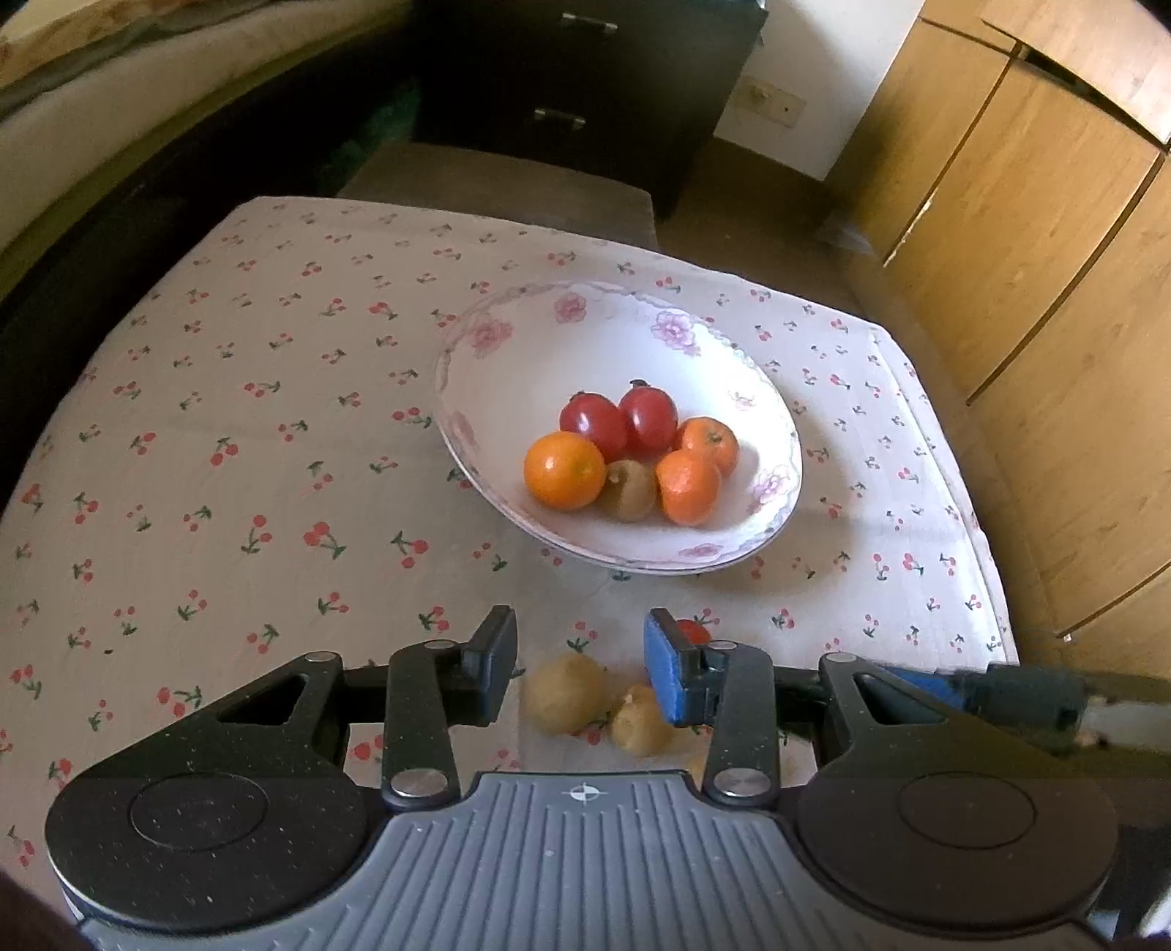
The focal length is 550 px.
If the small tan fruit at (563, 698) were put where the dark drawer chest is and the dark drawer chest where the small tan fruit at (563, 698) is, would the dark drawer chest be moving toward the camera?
Yes
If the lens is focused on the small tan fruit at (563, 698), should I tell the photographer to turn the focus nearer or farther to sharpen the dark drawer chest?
Farther
